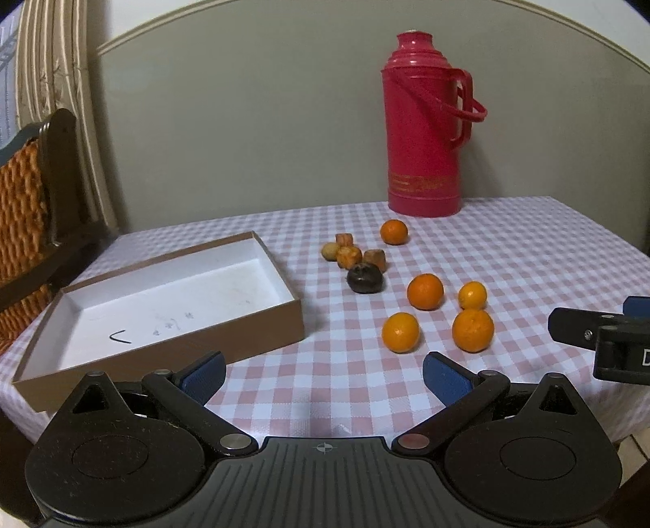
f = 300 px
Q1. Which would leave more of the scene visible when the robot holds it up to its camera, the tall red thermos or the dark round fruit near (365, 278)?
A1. The dark round fruit.

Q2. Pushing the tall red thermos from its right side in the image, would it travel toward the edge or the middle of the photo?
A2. The middle.

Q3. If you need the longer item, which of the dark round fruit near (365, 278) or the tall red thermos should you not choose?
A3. The dark round fruit.

